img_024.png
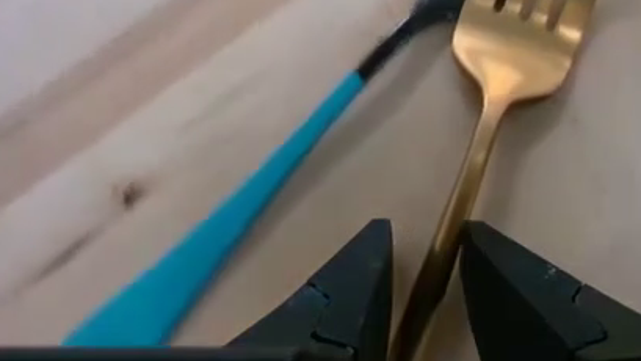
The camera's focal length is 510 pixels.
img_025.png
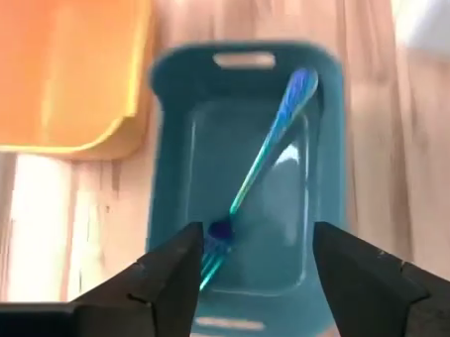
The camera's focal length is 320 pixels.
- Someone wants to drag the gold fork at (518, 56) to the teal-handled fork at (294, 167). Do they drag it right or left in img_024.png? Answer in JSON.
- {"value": "left"}
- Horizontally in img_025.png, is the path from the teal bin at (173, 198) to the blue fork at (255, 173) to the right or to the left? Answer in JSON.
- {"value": "right"}
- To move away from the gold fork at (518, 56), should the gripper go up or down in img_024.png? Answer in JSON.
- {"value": "down"}
